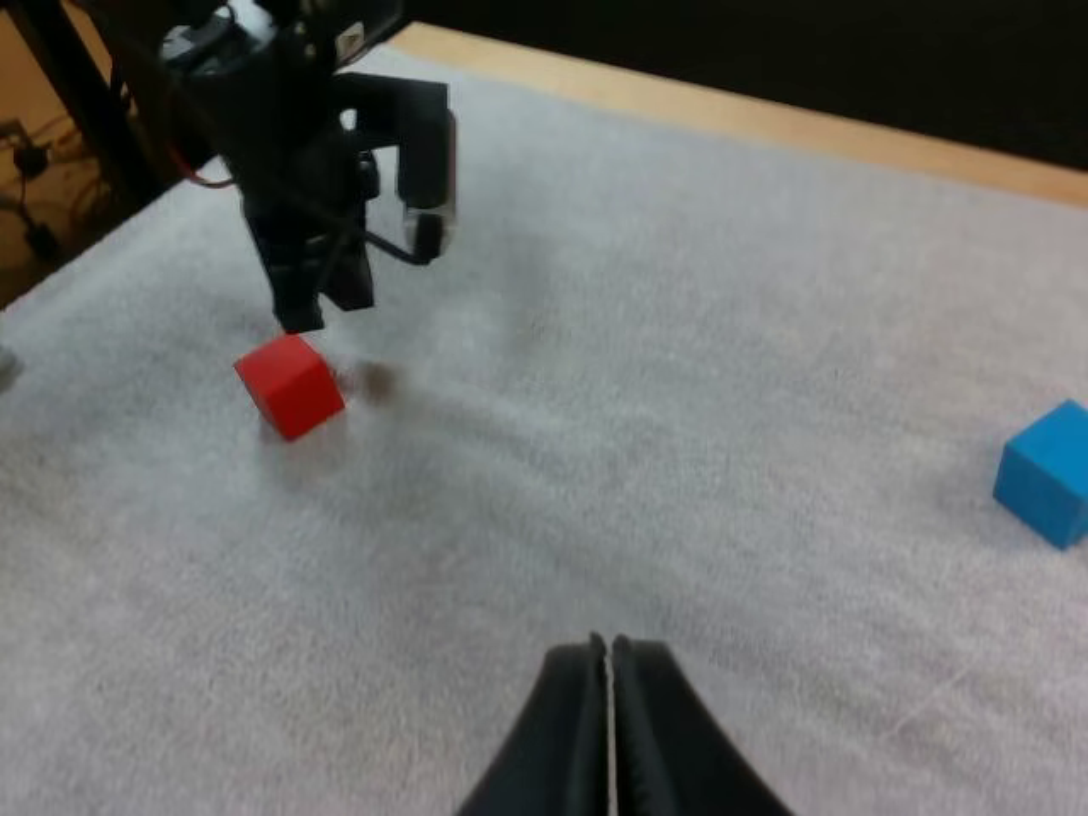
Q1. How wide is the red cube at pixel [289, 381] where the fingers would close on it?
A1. Maybe 4.2 centimeters.

